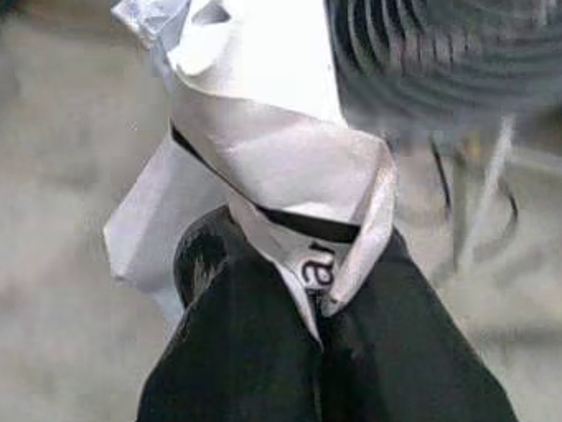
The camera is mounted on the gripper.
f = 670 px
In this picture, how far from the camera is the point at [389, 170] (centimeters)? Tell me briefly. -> Roughly 7.0cm.
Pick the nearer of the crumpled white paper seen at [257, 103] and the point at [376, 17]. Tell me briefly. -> The crumpled white paper seen at [257, 103], by the look of it.
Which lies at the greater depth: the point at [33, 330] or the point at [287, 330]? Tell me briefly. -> The point at [33, 330] is the more distant one.
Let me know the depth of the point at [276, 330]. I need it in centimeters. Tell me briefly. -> Depth: 6.2cm.
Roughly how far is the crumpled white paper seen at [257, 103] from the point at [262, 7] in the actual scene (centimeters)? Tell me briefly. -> About 1.4cm apart.
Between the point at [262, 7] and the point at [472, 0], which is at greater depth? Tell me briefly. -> The point at [472, 0], by depth.
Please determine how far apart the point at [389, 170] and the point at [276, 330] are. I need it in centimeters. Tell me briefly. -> Best guess: 2.1cm.
